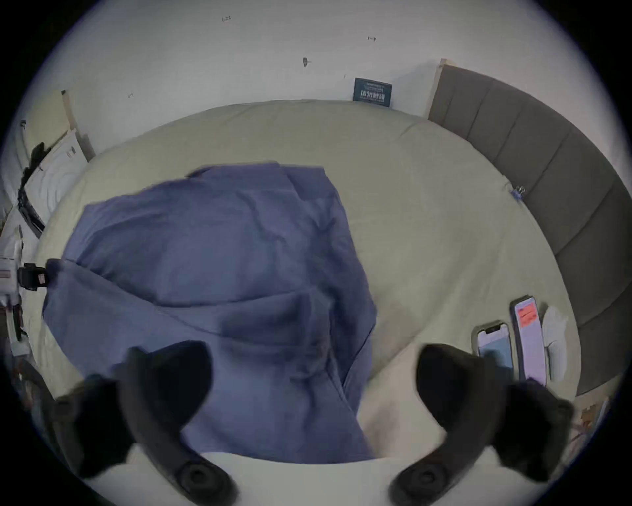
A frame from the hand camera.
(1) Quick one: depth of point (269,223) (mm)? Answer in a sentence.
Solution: Along the camera's viewing axis, point (269,223) is 198 millimeters out.
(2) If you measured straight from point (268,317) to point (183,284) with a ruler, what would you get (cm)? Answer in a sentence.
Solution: The straight-line distance between point (268,317) and point (183,284) is 10 centimeters.
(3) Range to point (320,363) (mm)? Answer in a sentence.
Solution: The depth of point (320,363) is 130 millimeters.
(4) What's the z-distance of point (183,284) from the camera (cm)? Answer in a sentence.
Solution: Measured from the camera, point (183,284) is 16 centimeters away.
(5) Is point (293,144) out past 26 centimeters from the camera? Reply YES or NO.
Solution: YES
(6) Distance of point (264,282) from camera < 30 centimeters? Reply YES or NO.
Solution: YES
